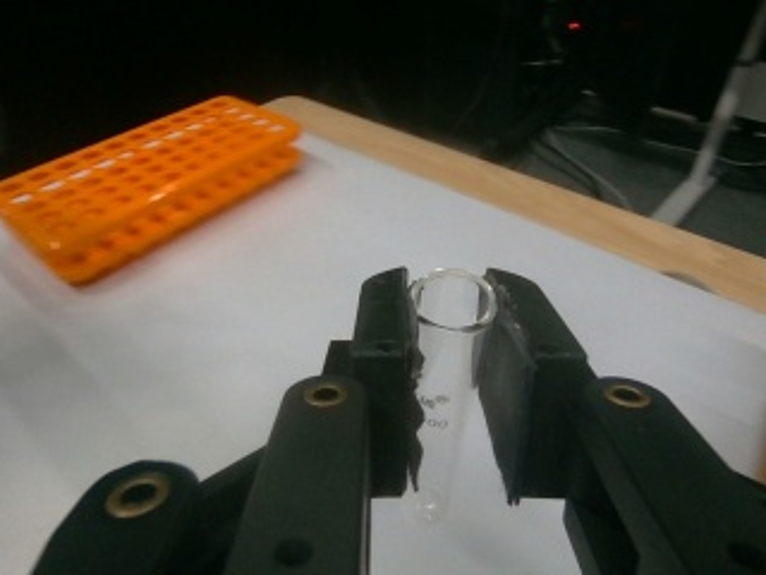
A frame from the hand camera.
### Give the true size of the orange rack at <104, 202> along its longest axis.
Maybe 0.236 m.

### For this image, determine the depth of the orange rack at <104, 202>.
Maybe 0.394 m.

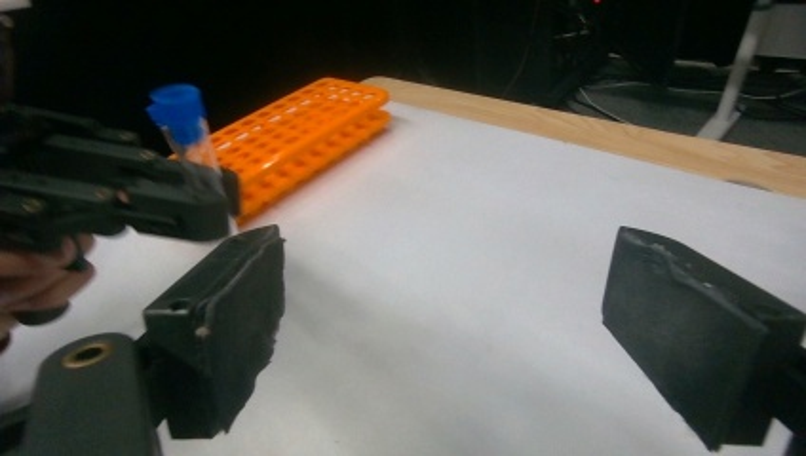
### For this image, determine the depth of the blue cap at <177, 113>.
Maybe 0.157 m.

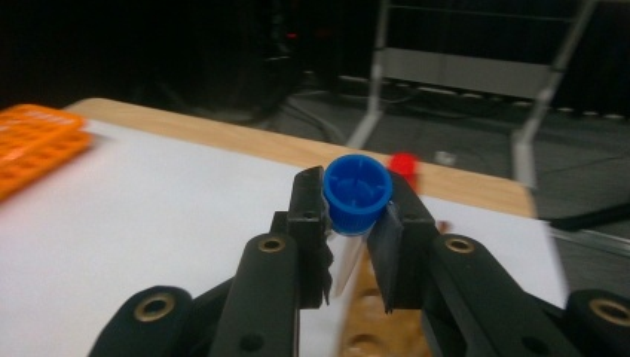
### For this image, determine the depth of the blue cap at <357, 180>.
Maybe 0.098 m.

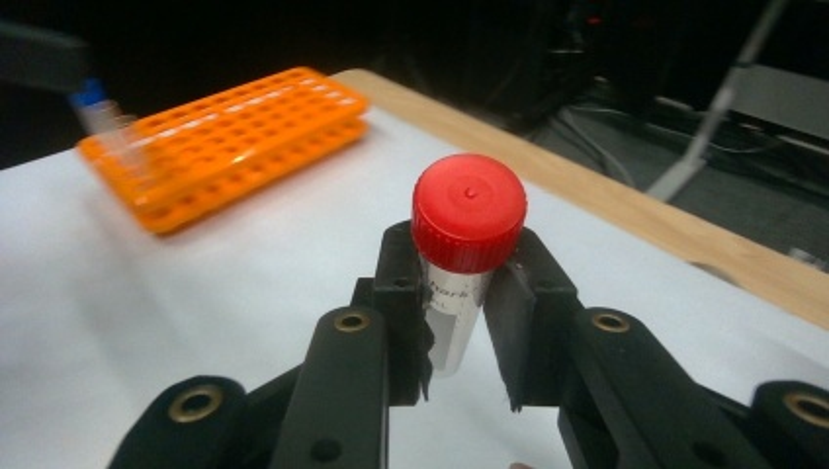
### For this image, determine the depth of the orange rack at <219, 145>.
Maybe 0.370 m.

